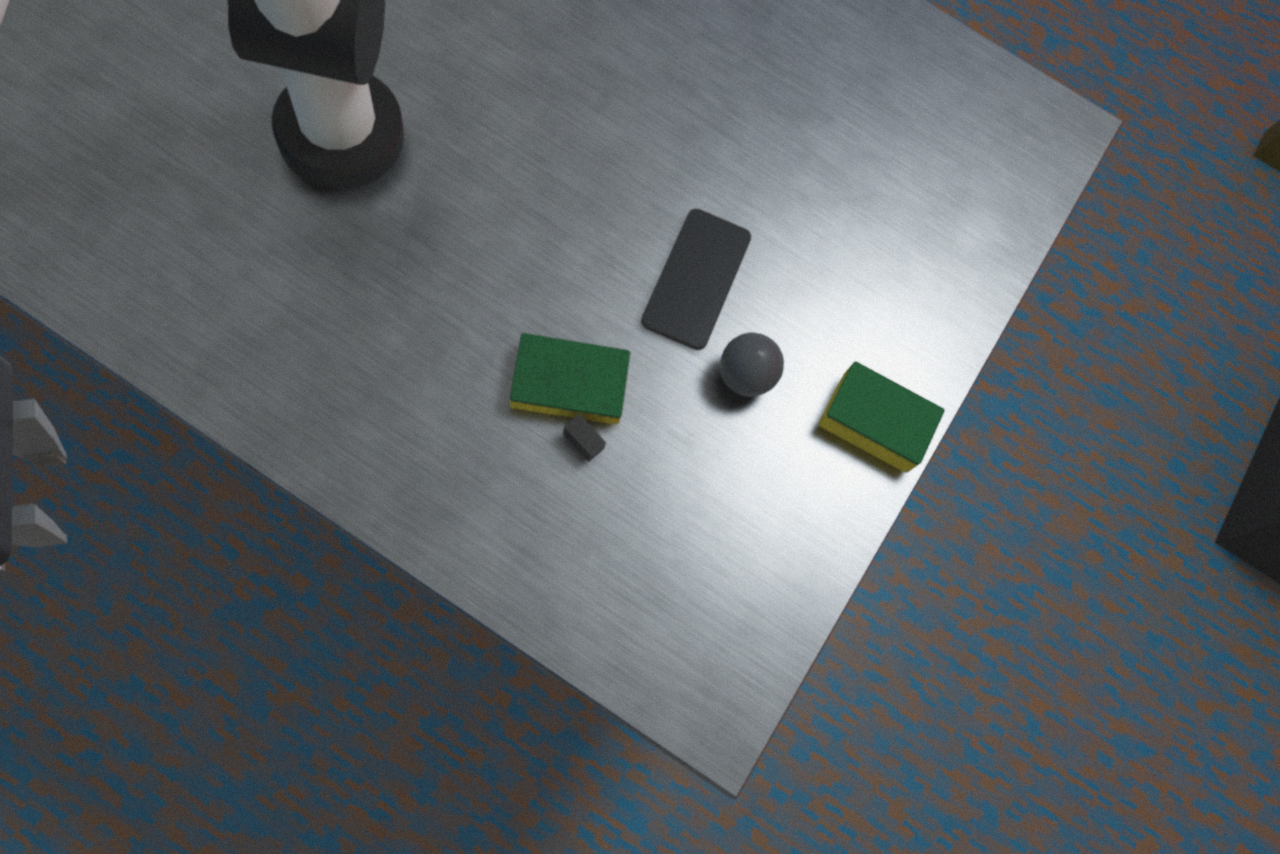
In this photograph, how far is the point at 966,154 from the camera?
4.041 ft

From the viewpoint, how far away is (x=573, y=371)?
1.060m

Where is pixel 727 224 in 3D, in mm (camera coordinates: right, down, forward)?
(97, -223, 1155)

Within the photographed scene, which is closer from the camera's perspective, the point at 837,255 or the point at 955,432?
the point at 837,255

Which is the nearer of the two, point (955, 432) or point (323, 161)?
point (323, 161)

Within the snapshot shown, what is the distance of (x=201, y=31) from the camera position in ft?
3.793

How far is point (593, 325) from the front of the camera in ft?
3.633

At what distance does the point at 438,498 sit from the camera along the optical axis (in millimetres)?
1031

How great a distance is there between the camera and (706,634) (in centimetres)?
102.3

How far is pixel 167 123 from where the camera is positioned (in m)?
1.117

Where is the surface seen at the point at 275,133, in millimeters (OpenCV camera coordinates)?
(-381, -306, 1093)

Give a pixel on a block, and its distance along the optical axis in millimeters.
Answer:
[584,437], 1043 millimeters

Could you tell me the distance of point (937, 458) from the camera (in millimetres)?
2007

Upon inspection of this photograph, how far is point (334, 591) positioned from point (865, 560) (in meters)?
1.058

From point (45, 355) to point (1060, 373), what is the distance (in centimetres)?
191.1

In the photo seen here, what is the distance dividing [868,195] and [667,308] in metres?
0.283

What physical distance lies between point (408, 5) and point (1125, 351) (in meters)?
1.595

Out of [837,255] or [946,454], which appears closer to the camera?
[837,255]
